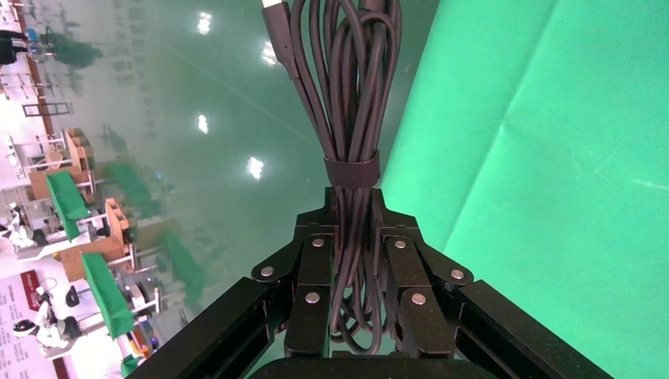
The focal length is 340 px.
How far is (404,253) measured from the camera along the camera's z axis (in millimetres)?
115

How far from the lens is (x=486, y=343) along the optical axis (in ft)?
0.307

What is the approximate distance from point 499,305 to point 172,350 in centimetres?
8.4

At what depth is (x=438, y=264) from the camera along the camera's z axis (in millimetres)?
112

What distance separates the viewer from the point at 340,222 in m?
0.147

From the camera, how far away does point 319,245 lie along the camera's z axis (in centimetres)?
12.1

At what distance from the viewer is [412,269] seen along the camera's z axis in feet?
0.352

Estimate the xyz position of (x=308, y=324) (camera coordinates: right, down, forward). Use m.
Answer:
(-0.007, 0.033, 0.086)

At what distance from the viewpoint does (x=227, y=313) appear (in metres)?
0.090

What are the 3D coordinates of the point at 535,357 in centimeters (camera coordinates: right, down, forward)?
(4.6, 3.8, 7.9)

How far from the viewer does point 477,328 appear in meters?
0.096
